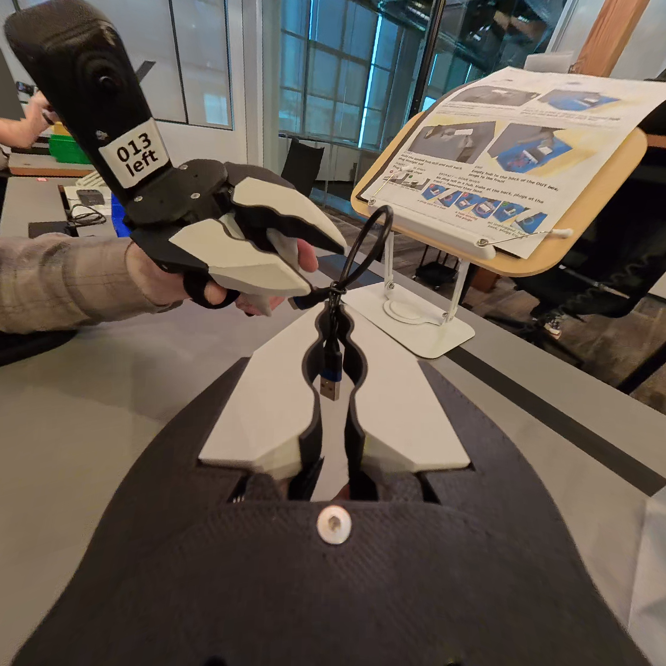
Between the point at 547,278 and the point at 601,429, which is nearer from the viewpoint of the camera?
the point at 601,429

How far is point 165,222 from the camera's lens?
174mm

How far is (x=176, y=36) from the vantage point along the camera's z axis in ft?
12.21

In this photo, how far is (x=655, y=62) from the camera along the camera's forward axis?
2.36 meters

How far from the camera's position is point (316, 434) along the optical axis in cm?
7.5

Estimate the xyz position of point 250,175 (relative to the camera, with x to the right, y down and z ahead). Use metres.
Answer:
(-0.056, -0.108, 0.191)

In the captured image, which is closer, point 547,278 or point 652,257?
point 652,257

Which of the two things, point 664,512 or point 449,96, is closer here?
point 664,512

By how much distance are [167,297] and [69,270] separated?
9.7cm

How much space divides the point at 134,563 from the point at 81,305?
0.34 meters

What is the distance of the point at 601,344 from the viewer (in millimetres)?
2186

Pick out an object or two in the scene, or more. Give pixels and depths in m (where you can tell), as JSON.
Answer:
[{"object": "short black USB cable", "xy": [364, 245]}, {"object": "white stand", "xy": [425, 317], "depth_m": 0.520}, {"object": "grey tabletop", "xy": [108, 378], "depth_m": 0.321}]

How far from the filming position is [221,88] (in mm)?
4293

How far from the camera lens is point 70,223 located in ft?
3.06

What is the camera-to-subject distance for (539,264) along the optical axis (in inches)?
13.01

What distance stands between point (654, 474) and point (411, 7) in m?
6.67

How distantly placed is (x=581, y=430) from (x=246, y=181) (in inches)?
18.58

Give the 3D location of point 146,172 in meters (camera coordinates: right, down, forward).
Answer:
(-0.127, -0.109, 0.190)
